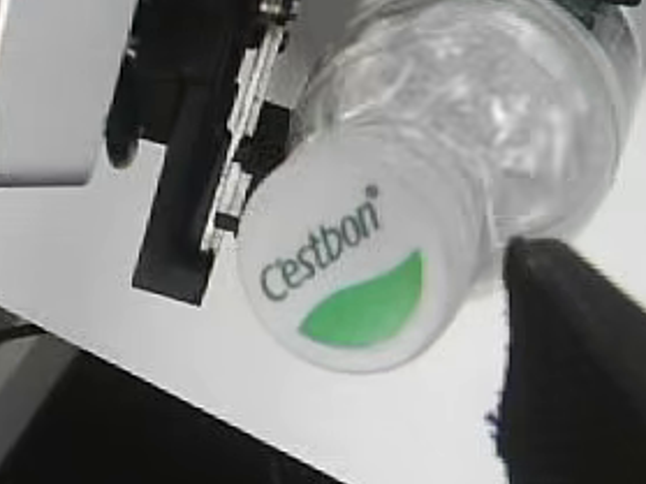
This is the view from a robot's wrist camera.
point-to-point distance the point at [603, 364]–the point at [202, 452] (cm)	60.0
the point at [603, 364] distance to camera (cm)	9.6
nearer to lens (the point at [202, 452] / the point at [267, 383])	point at [267, 383]
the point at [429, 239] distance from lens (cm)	15.4
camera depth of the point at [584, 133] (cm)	21.3
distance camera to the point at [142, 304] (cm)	38.1
